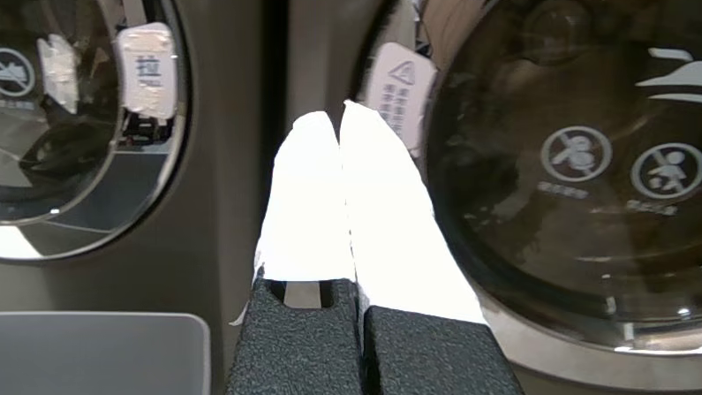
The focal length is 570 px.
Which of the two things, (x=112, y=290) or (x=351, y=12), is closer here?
(x=351, y=12)

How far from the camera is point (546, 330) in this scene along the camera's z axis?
2.012 feet

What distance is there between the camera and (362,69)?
1.650ft

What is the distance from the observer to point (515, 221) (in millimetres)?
566

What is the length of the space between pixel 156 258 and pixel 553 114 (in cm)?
47.7

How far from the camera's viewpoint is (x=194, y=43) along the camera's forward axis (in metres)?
0.527

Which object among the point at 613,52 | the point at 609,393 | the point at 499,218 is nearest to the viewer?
the point at 613,52

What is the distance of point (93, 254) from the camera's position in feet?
2.254

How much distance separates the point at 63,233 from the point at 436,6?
0.504 metres

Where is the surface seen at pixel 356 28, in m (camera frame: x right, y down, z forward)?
(0.003, -0.143, 0.479)

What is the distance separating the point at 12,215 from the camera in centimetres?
65.8

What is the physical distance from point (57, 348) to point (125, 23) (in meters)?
0.407

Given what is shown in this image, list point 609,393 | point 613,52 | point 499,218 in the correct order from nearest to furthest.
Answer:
1. point 613,52
2. point 499,218
3. point 609,393

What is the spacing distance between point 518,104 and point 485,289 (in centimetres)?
19.6

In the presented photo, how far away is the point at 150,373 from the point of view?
719 mm

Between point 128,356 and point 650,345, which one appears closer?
point 650,345

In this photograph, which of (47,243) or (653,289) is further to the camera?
(47,243)

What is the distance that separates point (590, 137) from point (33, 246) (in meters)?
0.631

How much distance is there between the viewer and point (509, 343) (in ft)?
2.067

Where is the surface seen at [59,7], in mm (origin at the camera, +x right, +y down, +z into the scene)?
(-284, -185, 521)

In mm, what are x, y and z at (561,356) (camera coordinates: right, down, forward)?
(213, 162, 630)

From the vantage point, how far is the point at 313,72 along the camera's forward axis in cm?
51.7

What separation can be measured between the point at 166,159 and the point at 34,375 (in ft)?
1.112
